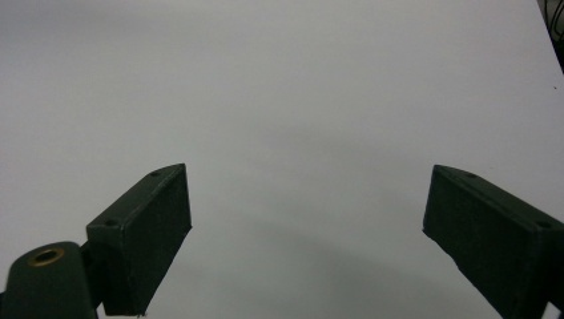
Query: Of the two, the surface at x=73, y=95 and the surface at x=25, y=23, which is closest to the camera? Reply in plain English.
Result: Between the surface at x=73, y=95 and the surface at x=25, y=23, the one more in the foreground is the surface at x=73, y=95.
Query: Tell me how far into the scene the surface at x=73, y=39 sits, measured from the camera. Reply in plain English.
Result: The surface at x=73, y=39 appears at a camera distance of 23.6 centimetres.
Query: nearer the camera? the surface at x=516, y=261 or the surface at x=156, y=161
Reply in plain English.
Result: Weighing the surface at x=516, y=261 against the surface at x=156, y=161 for camera distance, the nearer is the surface at x=516, y=261.
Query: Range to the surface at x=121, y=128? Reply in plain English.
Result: The picture puts the surface at x=121, y=128 at a depth of 18.0 centimetres.
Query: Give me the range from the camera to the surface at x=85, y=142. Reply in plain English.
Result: Measured from the camera, the surface at x=85, y=142 is 17.2 centimetres away.
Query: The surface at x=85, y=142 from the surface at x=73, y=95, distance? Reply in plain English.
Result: The vector from the surface at x=85, y=142 to the surface at x=73, y=95 has a length of 4.8 centimetres.
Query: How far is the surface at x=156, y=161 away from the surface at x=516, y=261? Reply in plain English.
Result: The Euclidean distance from the surface at x=156, y=161 to the surface at x=516, y=261 measures 16.2 centimetres.
